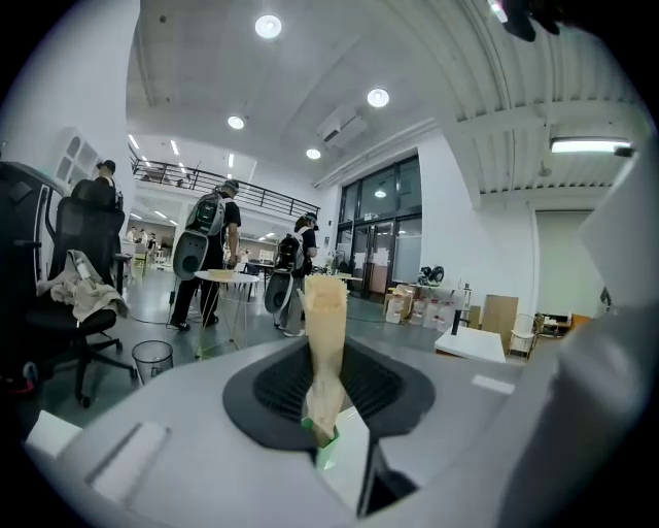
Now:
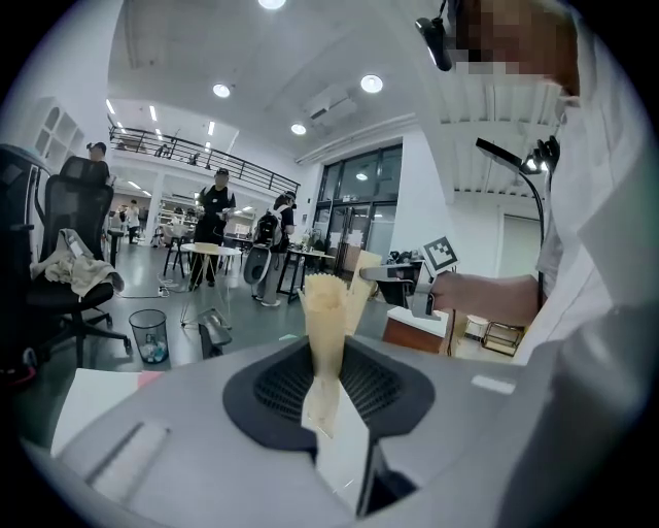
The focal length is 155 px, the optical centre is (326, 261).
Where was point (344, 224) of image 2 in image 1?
[368, 243]
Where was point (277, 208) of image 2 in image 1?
[298, 231]
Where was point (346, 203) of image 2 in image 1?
[368, 222]
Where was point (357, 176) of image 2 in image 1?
[376, 194]
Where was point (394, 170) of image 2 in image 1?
[413, 182]
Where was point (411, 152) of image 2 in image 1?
[427, 160]
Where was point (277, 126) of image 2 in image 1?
[293, 152]
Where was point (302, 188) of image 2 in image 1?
[322, 211]
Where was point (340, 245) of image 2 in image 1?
[365, 266]
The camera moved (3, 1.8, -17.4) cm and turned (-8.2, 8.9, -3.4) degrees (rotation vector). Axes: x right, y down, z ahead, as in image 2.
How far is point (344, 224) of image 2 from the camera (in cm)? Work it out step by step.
Same point in image 1: (368, 243)
Lens distortion: small
With the camera's turn undone = (368, 243) rotated by (8.2, -8.9, 3.4) degrees = (345, 223)
Parallax in x = 345 − 344 = 1 px, too small to triangulate
Estimated depth ≈ 524.7 cm
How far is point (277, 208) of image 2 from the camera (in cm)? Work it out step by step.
Same point in image 1: (298, 231)
Lens distortion: small
With the camera's turn undone = (298, 231) rotated by (8.2, -8.9, 3.4) degrees = (273, 203)
Parallax in y = 203 − 208 = -5 px, too small to triangulate
Estimated depth ≈ 175.4 cm
